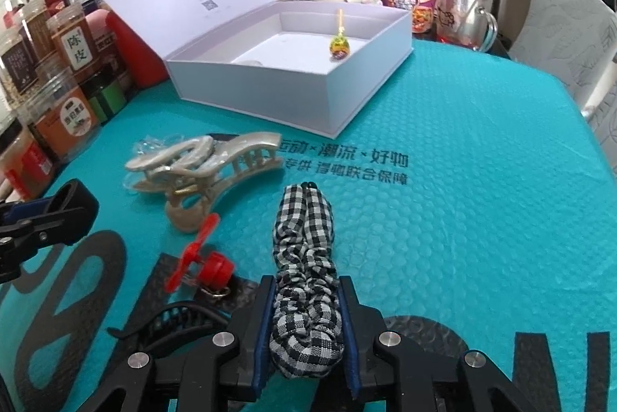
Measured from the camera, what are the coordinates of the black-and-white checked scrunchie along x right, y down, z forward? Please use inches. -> (0.0, 1.8, 3.5)
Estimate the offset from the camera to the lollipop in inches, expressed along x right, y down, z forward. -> (1.5, -7.6, 11.6)
